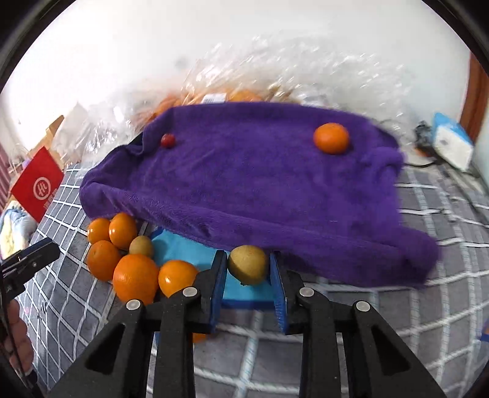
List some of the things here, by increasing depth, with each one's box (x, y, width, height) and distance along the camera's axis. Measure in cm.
- orange fruit: [112, 254, 46, 51]; 10.6 cm
- orange fruit: [158, 260, 40, 37]; 11.3 cm
- orange fruit: [86, 240, 35, 42]; 12.6 cm
- orange fruit: [87, 218, 23, 26]; 14.5 cm
- orange fruit: [108, 213, 30, 37]; 14.6 cm
- blue tray: [151, 229, 123, 81]; 15.6 cm
- orange fruit: [313, 123, 37, 31]; 18.5 cm
- purple towel: [80, 103, 358, 183]; 19.4 cm
- small red ball: [161, 133, 15, 15]; 24.1 cm
- clear plastic bag: [179, 36, 231, 86]; 25.5 cm
- orange fruit: [229, 90, 34, 12]; 28.9 cm

